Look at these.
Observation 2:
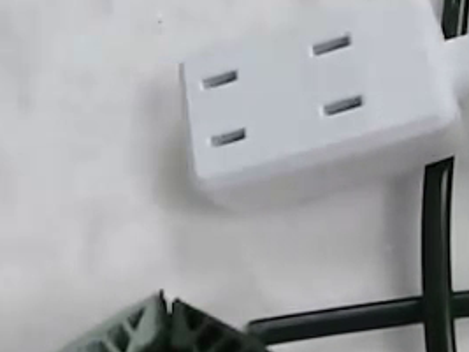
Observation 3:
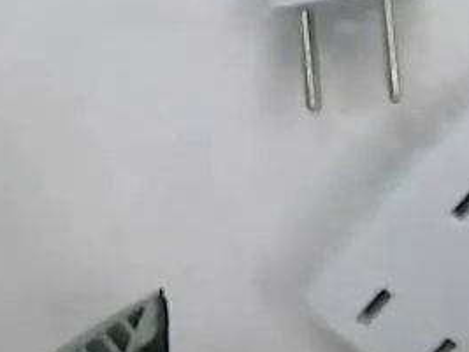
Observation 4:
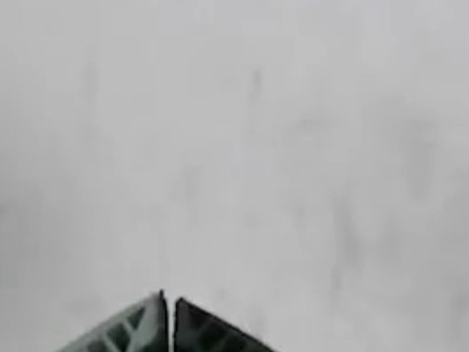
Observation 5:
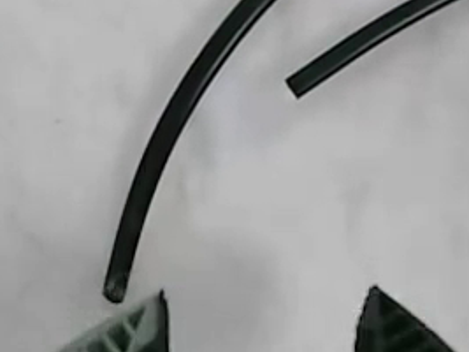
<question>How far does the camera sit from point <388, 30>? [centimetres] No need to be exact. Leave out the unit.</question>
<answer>14</answer>
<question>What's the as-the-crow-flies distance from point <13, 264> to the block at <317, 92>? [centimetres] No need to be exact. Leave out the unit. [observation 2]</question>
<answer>6</answer>
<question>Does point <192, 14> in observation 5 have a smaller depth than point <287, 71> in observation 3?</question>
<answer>no</answer>
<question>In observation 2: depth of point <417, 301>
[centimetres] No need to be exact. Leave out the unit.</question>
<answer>14</answer>
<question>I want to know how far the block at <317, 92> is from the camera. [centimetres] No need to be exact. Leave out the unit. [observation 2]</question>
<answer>14</answer>
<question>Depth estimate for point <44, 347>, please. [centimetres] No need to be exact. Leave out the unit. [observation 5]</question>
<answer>15</answer>
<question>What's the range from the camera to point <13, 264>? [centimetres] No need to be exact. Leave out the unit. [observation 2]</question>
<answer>15</answer>
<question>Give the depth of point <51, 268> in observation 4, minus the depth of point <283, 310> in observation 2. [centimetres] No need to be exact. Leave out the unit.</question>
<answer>8</answer>
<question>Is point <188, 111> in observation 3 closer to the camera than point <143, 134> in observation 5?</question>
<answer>yes</answer>
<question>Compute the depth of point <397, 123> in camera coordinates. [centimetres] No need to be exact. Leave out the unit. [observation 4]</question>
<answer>21</answer>
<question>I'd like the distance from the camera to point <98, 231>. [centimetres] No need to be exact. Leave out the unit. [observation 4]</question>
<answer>22</answer>
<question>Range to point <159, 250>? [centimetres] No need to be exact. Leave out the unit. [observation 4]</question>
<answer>22</answer>
